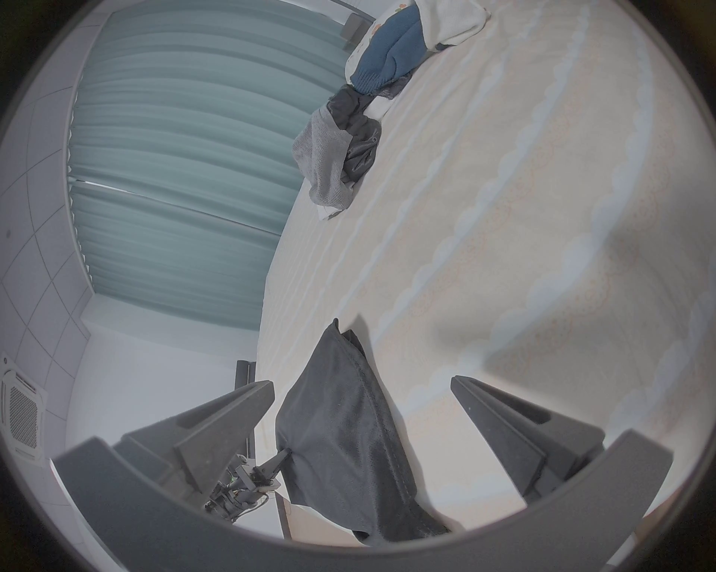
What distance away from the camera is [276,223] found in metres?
1.504

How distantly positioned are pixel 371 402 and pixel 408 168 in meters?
0.257

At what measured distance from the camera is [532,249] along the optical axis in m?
0.087

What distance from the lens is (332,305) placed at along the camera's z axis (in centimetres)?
29.7

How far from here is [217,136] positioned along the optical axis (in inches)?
36.51

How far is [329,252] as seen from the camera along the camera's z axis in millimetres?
360

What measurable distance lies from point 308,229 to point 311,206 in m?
0.136

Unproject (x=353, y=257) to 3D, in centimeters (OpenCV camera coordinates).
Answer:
(-0.7, -4.1, 27.4)

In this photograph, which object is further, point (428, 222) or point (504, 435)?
point (428, 222)

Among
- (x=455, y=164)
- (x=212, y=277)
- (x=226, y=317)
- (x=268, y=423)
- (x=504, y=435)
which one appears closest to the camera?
(x=504, y=435)

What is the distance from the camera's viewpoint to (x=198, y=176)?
107.1cm

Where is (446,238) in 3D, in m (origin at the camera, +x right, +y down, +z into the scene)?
(0.071, -0.038, 0.145)

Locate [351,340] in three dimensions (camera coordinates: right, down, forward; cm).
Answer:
(-0.8, 6.4, 22.1)

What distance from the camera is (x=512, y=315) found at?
0.302ft

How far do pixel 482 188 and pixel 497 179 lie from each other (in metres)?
0.013

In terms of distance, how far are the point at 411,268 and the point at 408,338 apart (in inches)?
2.46

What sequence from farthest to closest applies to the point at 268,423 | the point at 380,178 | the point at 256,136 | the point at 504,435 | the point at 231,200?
1. the point at 231,200
2. the point at 256,136
3. the point at 268,423
4. the point at 380,178
5. the point at 504,435

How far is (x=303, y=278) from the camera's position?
0.485 meters

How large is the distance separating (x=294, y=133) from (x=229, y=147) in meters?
0.480

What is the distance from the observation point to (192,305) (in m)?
1.886

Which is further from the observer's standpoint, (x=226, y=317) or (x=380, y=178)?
(x=226, y=317)

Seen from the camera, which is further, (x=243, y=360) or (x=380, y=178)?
(x=243, y=360)

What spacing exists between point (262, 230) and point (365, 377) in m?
1.677
